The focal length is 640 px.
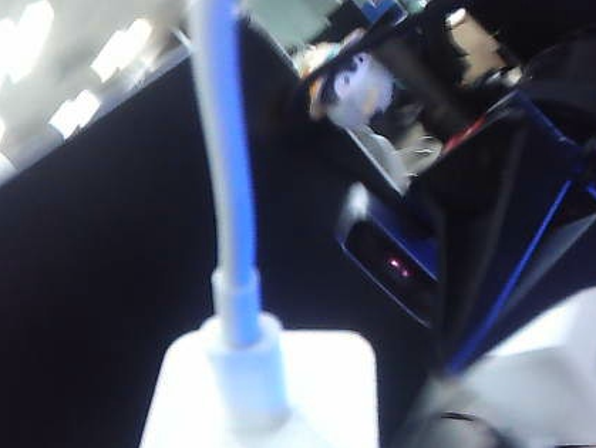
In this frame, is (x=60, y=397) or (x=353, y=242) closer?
(x=353, y=242)

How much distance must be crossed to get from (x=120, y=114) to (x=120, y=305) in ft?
0.404

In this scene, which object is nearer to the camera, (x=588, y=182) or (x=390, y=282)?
(x=588, y=182)

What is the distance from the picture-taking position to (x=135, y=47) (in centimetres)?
496.7

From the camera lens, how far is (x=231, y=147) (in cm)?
7.7

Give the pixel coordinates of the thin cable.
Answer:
[222, 145]

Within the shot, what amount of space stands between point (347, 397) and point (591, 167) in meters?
0.180

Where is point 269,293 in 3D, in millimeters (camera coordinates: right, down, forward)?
(-19, 47, 441)

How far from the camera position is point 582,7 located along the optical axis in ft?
0.900

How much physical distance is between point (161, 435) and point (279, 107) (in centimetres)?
42.1

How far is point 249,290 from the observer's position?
3.40 inches

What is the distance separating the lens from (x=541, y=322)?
0.583 m

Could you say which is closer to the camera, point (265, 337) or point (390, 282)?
point (265, 337)

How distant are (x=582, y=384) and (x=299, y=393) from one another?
0.525 m

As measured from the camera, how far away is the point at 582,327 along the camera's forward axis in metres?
0.566

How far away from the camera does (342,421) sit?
3.69 inches

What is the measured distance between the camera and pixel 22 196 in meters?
0.366

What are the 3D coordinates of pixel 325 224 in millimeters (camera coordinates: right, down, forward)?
(21, 0, 490)
